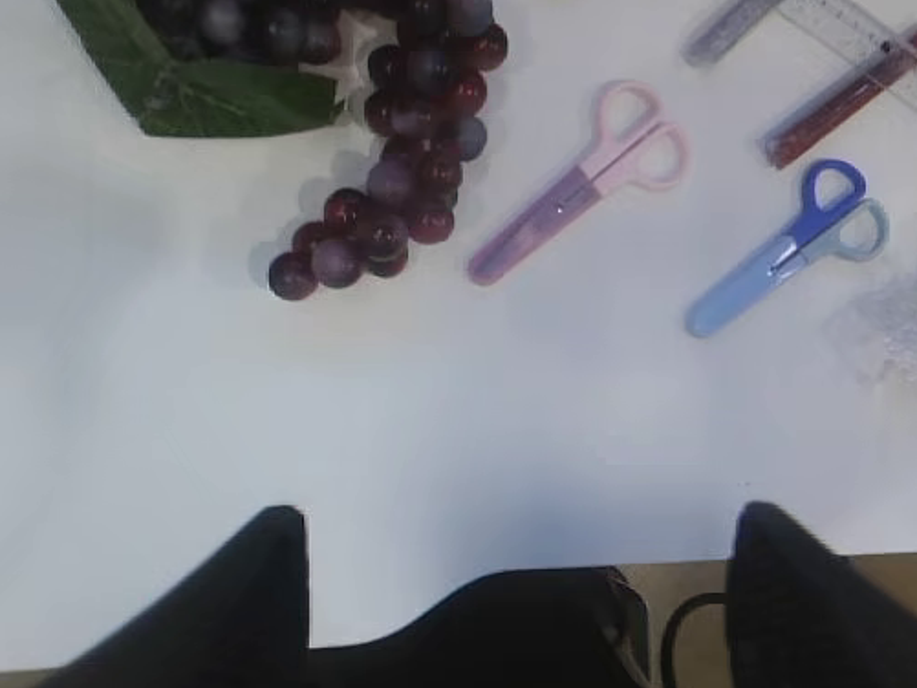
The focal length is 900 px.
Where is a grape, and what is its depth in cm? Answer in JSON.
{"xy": [290, 277], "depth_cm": 32.2}
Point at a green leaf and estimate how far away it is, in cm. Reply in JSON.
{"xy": [204, 97], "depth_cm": 31.0}
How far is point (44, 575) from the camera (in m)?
0.31
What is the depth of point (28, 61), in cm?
32.0
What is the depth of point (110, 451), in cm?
32.0
